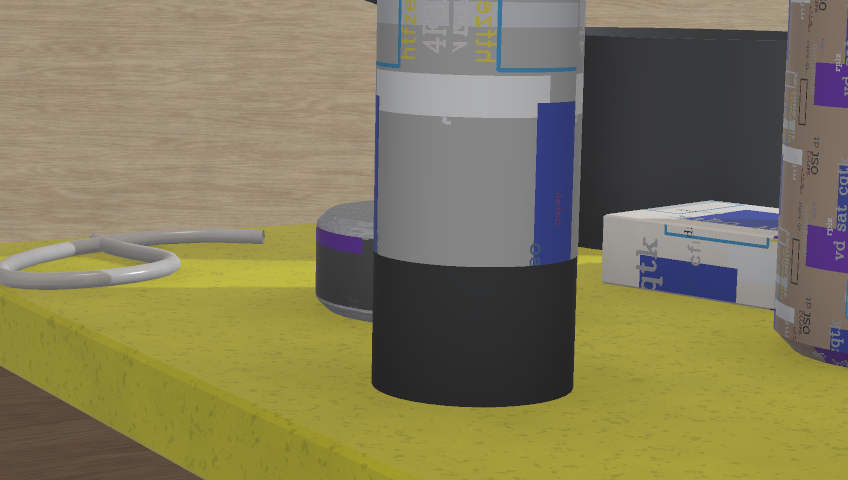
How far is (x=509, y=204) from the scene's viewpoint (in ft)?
1.669

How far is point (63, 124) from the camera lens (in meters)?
3.924

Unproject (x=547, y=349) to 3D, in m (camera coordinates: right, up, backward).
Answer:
(0.035, -0.031, -0.522)

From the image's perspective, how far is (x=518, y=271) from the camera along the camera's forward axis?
513 millimetres

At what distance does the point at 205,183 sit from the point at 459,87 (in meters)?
3.468

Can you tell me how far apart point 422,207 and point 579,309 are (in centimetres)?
17.2

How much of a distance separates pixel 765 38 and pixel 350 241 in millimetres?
378

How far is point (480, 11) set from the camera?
0.500 m

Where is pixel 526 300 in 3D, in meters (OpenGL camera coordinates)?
(0.029, -0.017, -0.515)

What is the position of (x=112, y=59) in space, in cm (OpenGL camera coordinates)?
(-66.3, 38.4, -390.2)

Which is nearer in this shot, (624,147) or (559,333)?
(559,333)

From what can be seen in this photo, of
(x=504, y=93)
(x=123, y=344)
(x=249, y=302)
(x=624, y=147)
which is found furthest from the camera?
(x=624, y=147)

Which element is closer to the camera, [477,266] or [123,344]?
[477,266]

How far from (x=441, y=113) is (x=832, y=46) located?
0.138m

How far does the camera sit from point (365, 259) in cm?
63.2

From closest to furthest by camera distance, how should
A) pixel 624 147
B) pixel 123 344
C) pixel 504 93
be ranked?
1. pixel 504 93
2. pixel 123 344
3. pixel 624 147

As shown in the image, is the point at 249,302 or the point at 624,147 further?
the point at 624,147

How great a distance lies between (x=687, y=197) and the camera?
0.799 meters

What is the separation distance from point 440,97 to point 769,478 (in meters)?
0.139

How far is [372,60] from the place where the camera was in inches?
153.29

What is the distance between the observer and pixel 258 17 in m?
3.884

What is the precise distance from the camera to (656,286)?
27.99 inches
